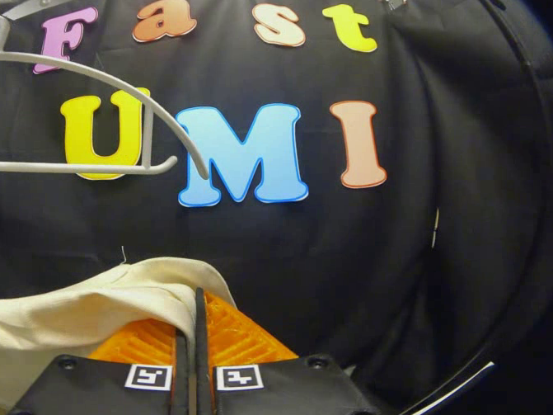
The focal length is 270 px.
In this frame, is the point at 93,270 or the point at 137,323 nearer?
the point at 137,323

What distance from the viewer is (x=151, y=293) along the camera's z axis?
0.107 meters

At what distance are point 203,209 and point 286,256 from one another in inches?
11.97

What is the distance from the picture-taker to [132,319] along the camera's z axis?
0.099 meters

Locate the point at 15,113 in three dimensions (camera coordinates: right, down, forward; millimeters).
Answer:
(-923, -380, 540)

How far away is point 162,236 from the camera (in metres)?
0.712

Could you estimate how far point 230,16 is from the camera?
70.9 centimetres

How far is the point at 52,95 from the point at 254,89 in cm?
71.7

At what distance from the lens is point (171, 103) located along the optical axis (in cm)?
68.8

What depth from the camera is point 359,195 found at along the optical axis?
0.846 meters

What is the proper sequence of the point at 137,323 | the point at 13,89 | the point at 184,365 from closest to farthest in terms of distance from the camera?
the point at 184,365 < the point at 137,323 < the point at 13,89

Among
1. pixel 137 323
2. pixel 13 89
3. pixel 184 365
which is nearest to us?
pixel 184 365

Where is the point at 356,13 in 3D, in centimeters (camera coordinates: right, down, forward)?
(45.3, -90.8, 83.3)

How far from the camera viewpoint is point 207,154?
0.710 metres

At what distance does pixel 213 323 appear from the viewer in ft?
0.354

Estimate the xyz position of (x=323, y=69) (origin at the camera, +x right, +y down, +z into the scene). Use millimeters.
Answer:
(200, -521, 799)

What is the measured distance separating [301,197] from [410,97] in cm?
64.1

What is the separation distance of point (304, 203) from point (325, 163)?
0.154 metres

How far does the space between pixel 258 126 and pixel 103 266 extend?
27.07 inches

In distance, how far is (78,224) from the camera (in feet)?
2.109

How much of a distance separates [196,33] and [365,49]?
660mm

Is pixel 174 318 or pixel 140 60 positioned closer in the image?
pixel 174 318

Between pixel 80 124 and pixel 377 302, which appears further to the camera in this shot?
pixel 377 302
